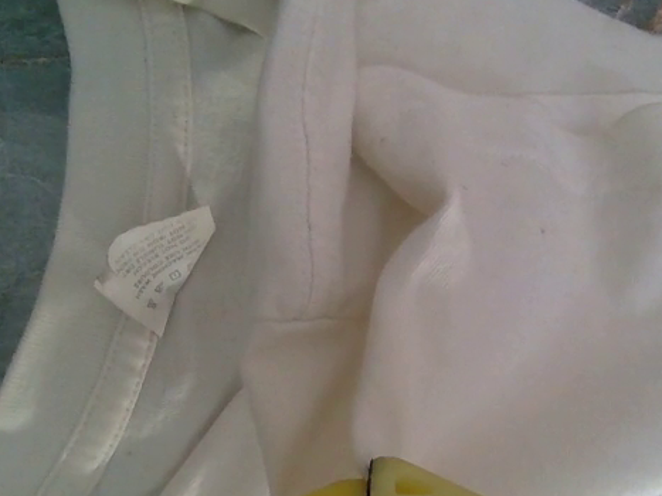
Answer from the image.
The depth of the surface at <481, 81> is 16.4 cm.
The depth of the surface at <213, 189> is 14.9 cm.
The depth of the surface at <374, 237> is 14.5 cm.
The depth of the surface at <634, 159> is 16.5 cm.
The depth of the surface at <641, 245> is 15.6 cm.
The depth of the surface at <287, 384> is 12.4 cm.
